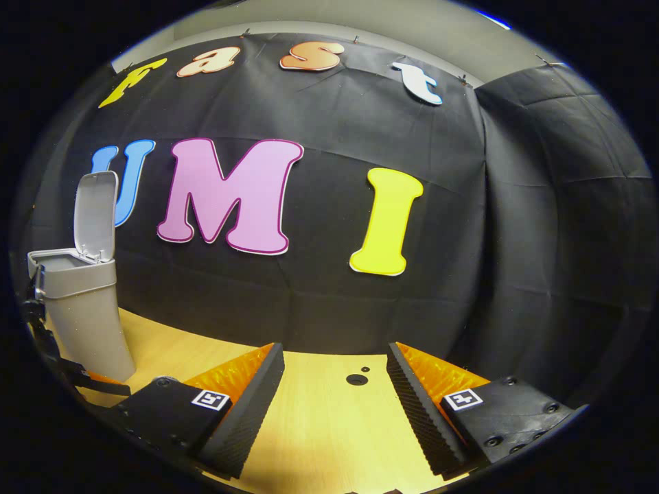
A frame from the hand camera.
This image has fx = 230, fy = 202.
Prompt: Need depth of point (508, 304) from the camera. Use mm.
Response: The depth is 521 millimeters.

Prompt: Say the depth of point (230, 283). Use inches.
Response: About 20.3 inches.

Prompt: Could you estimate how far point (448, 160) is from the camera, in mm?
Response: Around 575 millimeters.

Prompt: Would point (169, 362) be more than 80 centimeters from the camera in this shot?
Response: No.

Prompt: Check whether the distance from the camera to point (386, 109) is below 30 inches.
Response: Yes.

